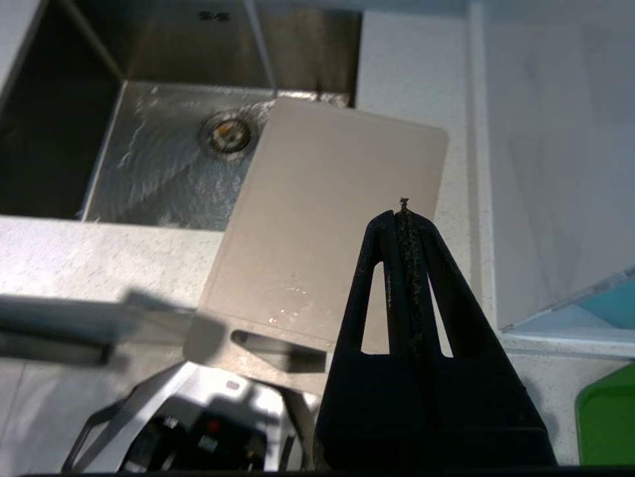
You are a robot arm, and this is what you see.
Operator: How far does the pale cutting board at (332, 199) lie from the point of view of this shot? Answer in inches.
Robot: I'd say 21.7 in.
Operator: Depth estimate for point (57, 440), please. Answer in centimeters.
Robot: Approximately 122.7 cm.
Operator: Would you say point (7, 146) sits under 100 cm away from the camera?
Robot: yes
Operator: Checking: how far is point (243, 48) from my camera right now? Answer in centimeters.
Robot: 77.4 cm from the camera.
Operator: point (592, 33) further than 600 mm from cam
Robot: no
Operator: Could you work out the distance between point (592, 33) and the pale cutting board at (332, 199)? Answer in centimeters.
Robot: I get 33.5 cm.
